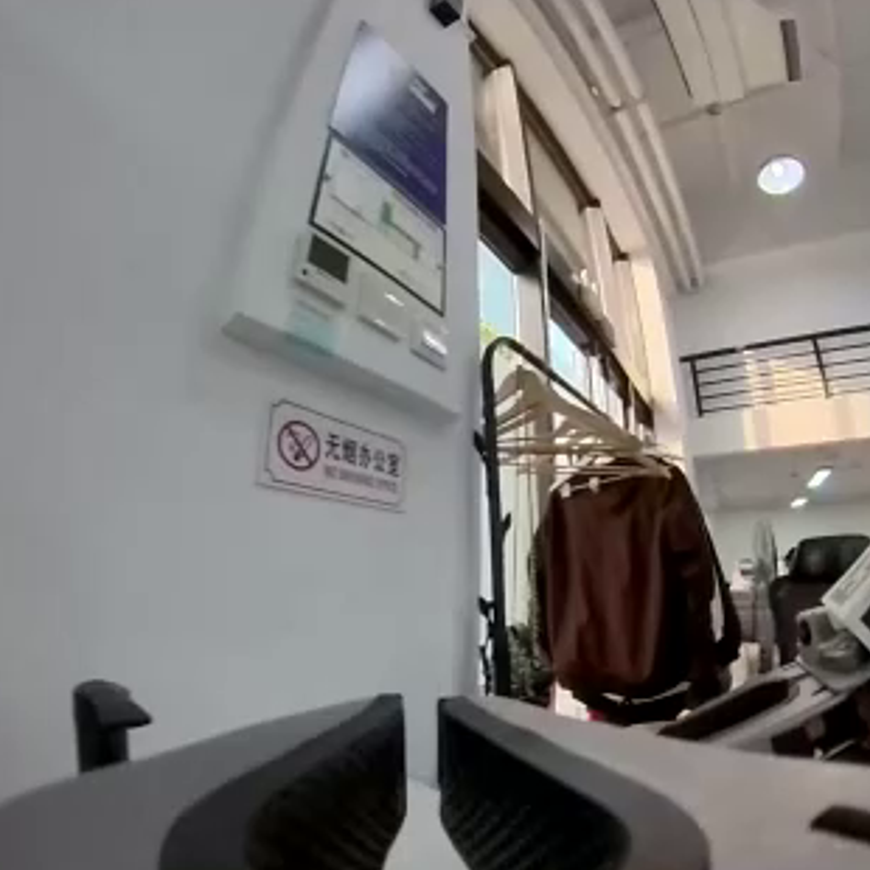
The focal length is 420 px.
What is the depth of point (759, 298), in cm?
407.7
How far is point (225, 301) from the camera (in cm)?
44.5
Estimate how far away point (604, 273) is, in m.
3.333
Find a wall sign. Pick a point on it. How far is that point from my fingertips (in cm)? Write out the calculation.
Where the fingertips would meet: pixel (453, 687), depth ≈ 11.0 cm
Wall sign: pixel (321, 456), depth ≈ 55.5 cm
Ahead = object depth - fingertip depth = 55.5 - 11.0 = 44.5 cm
Right of the fingertips ≈ -14.6 cm
Down from the fingertips ≈ -10.3 cm
Distance = sqrt(ahead^2 + right^2 + down^2) = sqrt(44.5^2 + (-14.6)^2 + (-10.3)^2) = 48.0 cm
